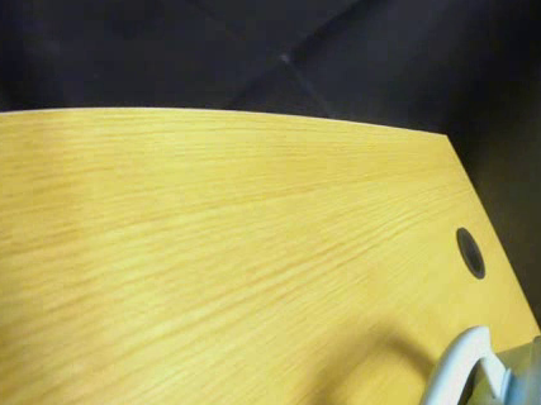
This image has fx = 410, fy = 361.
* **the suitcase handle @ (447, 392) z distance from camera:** 4.2 inches
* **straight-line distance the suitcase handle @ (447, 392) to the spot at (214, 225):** 4.0 inches
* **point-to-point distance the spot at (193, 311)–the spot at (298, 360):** 1.8 inches
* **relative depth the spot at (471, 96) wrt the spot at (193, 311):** 12.6 inches
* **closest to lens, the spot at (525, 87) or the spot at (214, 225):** The spot at (214, 225)
